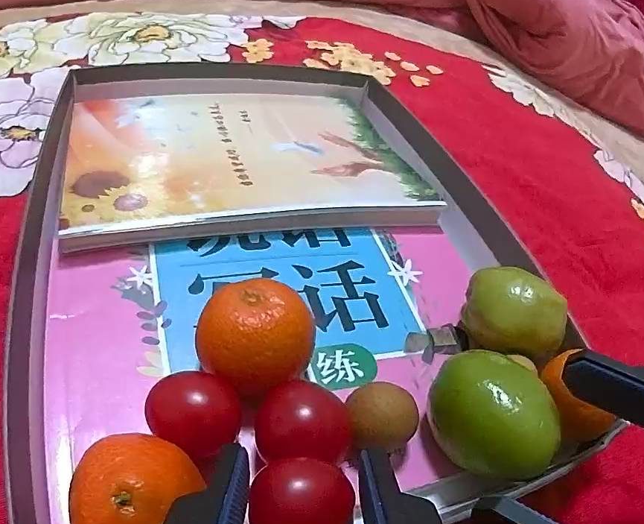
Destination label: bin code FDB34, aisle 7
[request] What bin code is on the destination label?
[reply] The bin code is FDB34.
[request] How far is the spot at column 482, row 155 from me, looking through this camera?
[reply] 33.4 centimeters
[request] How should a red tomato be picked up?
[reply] Gently, without squeezing hard
[request] Camera-to-spot at column 572, row 46 range?
[reply] 54.6 centimeters
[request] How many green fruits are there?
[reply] Two green fruits
[request] For the sunflower book near column 236, row 165 and the grey tray near column 27, row 307, whose distance to the camera is larger?
[reply] The sunflower book
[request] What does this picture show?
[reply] A shallow tray on a red flowered blanket holds books and an assortment of round fruit, with dark gripper fingers at the edge.
